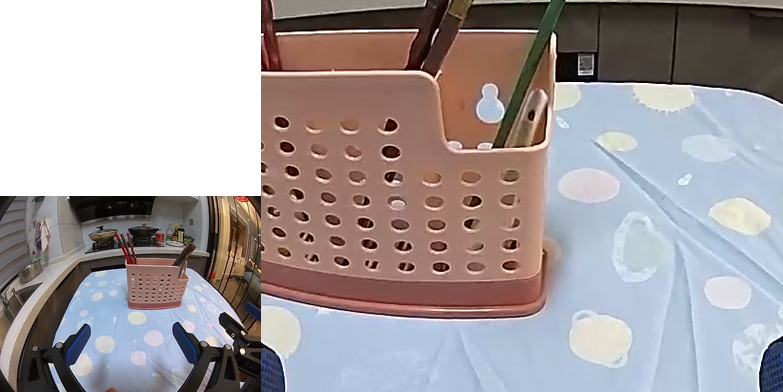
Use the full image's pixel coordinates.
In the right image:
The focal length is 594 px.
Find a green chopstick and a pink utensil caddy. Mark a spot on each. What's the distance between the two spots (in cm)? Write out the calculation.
Green chopstick: pixel (538, 53), depth ≈ 30.0 cm
Pink utensil caddy: pixel (383, 192), depth ≈ 28.9 cm
Offset in the image plane ≈ 10.5 cm
Depth offset = 30.0 − 28.9 = 1.1 cm
Distance = √(offset in the image plane² + depth offset²) = √(10.5² + 1.1²) = 10.6 cm
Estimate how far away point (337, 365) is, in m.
0.292
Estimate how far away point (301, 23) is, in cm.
82.8
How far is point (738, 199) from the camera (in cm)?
42.6
